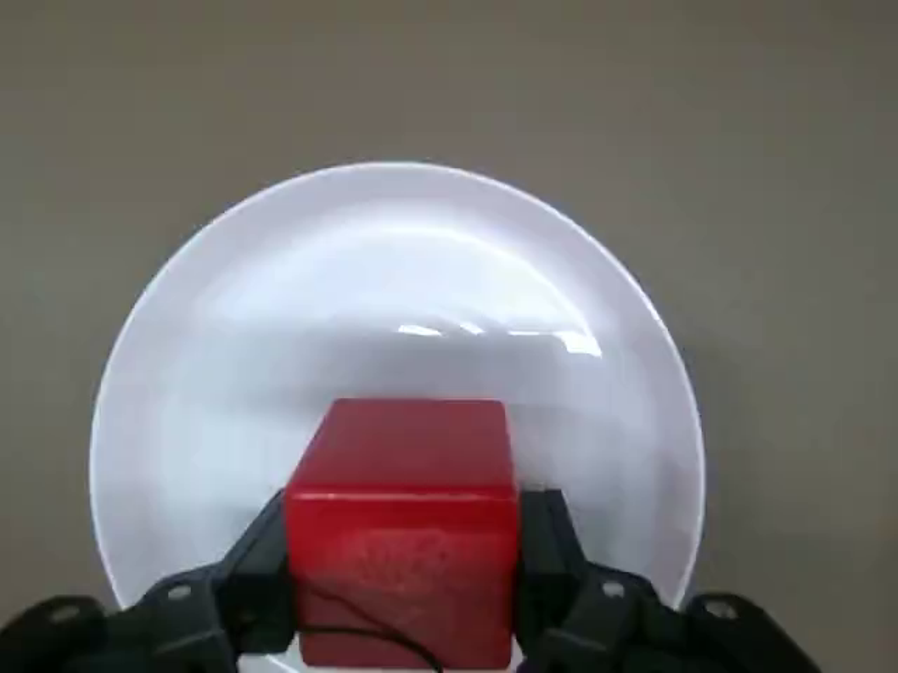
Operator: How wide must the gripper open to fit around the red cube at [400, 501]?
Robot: 4.7 centimeters.
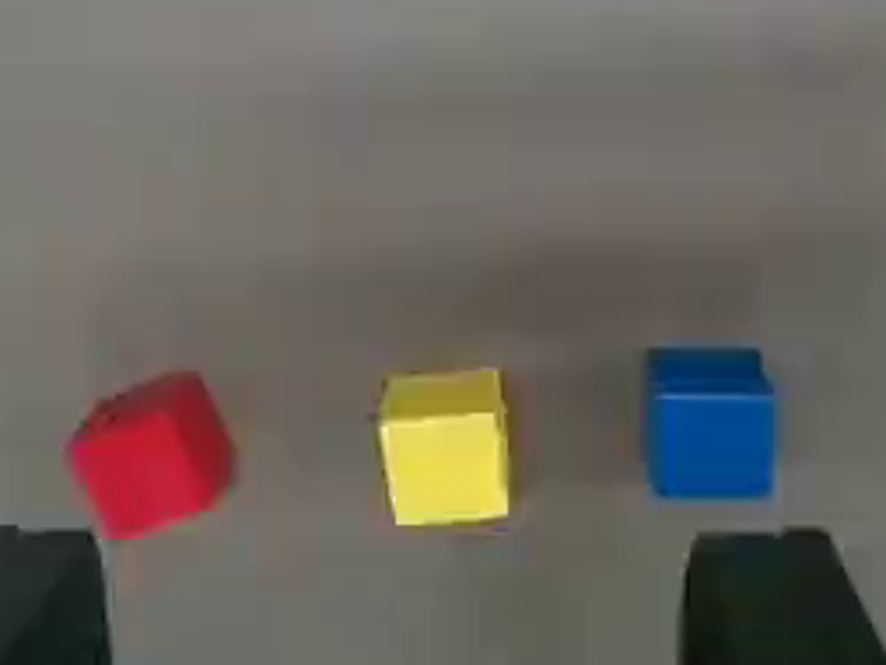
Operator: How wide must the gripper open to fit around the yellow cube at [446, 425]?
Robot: 5.3 centimeters.
